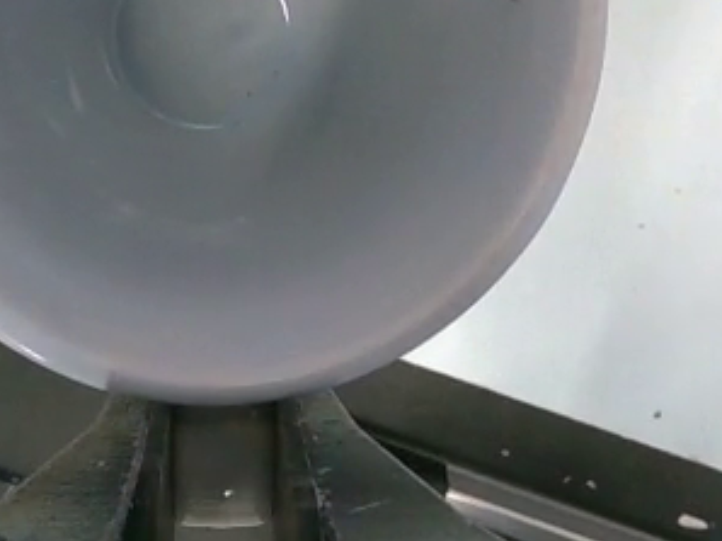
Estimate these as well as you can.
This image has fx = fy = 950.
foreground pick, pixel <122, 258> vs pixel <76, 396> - Pixel <122, 258>
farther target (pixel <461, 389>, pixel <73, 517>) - Pixel <461, 389>
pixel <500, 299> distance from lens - 34 cm
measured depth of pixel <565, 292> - 34 cm
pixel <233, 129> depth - 14 cm
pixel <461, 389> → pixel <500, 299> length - 4 cm
